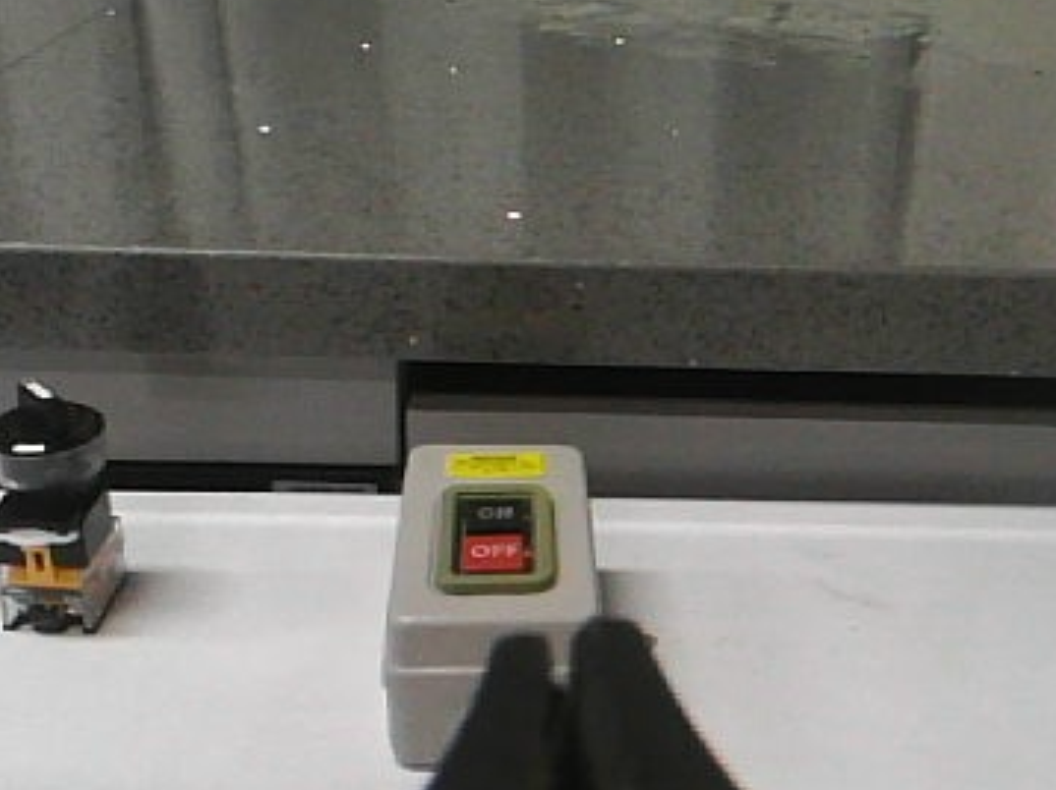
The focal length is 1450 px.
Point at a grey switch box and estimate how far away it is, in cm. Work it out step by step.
Location: (494, 555)
Edge pixels: (390, 607), (597, 607)
Size in the image = 597 - 390 = 207 px
Actual size: about 5.5 cm
Depth = focal length * actual size / size in the image = 1450 * 5.5 / 207 = 38.5 cm
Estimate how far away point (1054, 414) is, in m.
0.536
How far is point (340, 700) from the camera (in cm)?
42.9
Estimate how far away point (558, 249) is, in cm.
51.3
